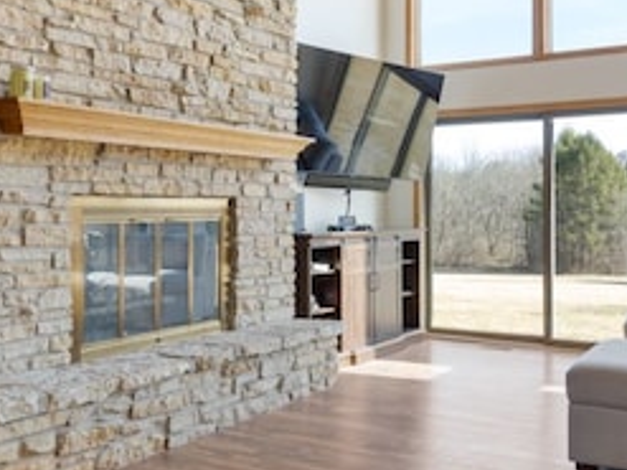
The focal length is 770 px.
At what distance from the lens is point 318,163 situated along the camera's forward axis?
554 centimetres

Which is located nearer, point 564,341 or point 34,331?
point 34,331

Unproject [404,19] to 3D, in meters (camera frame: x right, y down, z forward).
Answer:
(0.87, -2.00, 7.04)

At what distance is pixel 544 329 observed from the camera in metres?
6.30

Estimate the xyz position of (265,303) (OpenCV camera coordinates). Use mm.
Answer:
(-287, 434, 4950)

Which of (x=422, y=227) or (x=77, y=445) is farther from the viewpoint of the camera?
(x=422, y=227)

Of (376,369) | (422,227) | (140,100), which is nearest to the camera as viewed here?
(140,100)

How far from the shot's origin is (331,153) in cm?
558

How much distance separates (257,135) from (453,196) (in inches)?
109

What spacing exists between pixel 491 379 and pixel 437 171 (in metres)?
2.50

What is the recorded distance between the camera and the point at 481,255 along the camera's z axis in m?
6.71

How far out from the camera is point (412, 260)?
6.80 m

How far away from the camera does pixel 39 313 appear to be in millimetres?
3584

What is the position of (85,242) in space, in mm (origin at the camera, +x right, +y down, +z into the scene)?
(-1072, 34, 3801)

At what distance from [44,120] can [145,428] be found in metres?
1.45

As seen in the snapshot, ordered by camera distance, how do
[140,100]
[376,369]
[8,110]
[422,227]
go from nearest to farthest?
[8,110], [140,100], [376,369], [422,227]

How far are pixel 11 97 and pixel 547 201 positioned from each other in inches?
175

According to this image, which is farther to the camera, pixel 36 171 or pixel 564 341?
pixel 564 341

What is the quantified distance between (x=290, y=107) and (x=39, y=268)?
2.19 meters

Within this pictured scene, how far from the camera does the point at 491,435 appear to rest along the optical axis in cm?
377

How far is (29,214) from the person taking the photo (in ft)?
11.5

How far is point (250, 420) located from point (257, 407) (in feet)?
0.37

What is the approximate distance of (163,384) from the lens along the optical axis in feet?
12.3
